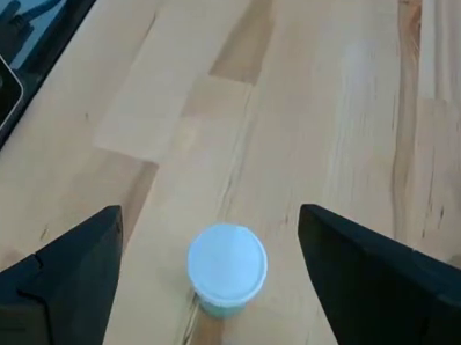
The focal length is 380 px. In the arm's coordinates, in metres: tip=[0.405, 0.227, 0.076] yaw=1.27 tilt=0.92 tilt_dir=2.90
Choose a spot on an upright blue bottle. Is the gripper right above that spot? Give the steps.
Upright blue bottle: pixel (226, 268)
Where the gripper would land: (218, 242)
Gap right in the image ≈ 0.003 m
Gap up in the image ≈ -0.009 m
Image right, in the arm's axes = (cos(yaw), sin(yaw)) = (cos(1.27), sin(1.27)) = (0.296, 0.955)
Image up, in the arm's axes = (-sin(yaw), cos(yaw)) = (-0.955, 0.296)
Move = gap right × image right + gap up × image up = 0.003 × (0.296, 0.955) + (-0.009) × (-0.955, 0.296) = (0.009, 0.000) m
New position = tip + move = (0.405, 0.227) + (0.009, 0.000) = (0.414, 0.227) m
Distance to move = √(0.009² + 0.000²) = 0.009 m
Lined up (within 0.02 m)? 0.009 < 0.02, so yes
